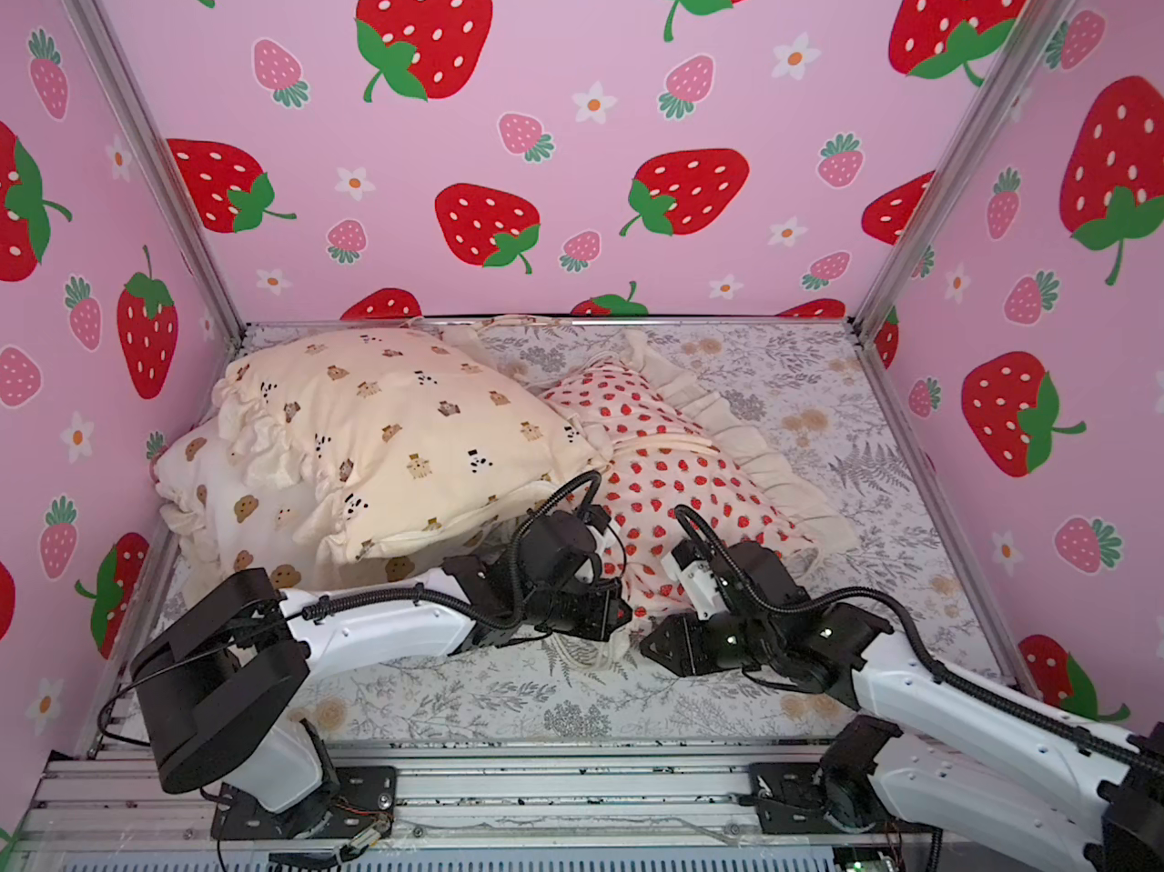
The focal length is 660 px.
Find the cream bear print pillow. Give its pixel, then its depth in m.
(387, 443), 0.795 m
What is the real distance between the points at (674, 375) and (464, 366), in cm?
40.2
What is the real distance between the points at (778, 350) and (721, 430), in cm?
24.2
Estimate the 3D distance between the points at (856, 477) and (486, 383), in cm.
59.9
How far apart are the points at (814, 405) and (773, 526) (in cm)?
30.1
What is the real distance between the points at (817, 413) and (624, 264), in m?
0.418
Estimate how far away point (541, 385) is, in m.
1.150
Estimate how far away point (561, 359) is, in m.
1.200
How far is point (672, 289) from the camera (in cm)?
124.8
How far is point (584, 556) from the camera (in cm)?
65.7
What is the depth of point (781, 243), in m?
1.151
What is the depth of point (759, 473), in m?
1.026
